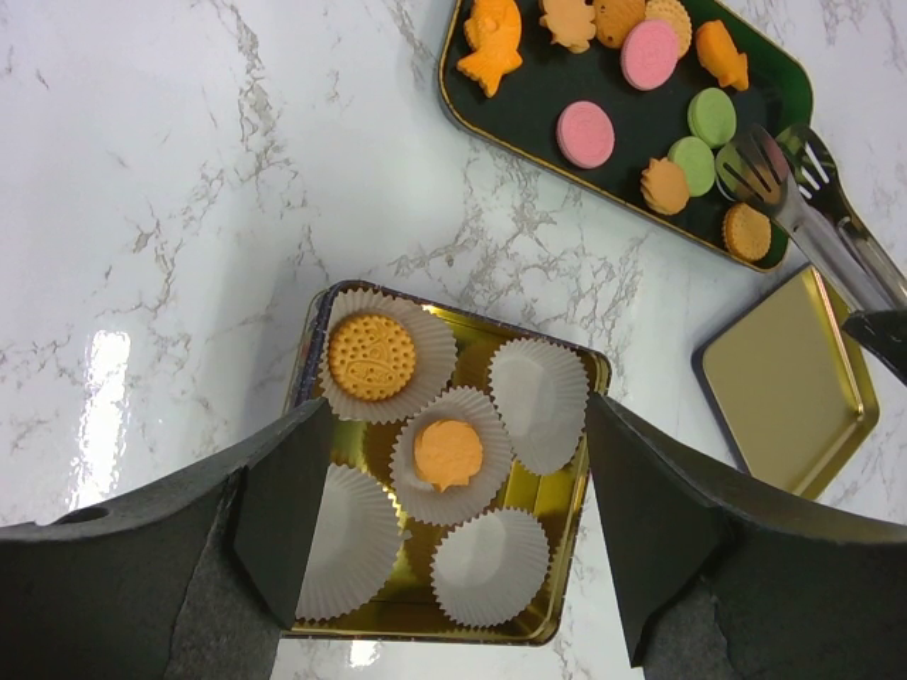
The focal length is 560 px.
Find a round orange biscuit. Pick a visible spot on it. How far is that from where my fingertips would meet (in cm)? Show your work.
Where the fingertips would meet: pixel (455, 411), depth ≈ 14.9 cm
Round orange biscuit: pixel (370, 347), depth ≈ 30.4 cm
Forward = object depth − fingertip depth = 30.4 − 14.9 = 15.5 cm
Right of the fingertips ≈ -4.8 cm
Down from the fingertips ≈ -1.5 cm
Distance = √(forward² + right² + down²) = √(15.5² + (-4.8)² + (-1.5)²) = 16.3 cm
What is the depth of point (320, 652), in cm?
31.0
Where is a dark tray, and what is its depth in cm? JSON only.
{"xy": [517, 119], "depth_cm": 36.0}
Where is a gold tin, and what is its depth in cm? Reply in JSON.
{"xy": [785, 376], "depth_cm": 47.4}
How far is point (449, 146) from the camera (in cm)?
34.4
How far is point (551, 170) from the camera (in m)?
0.357
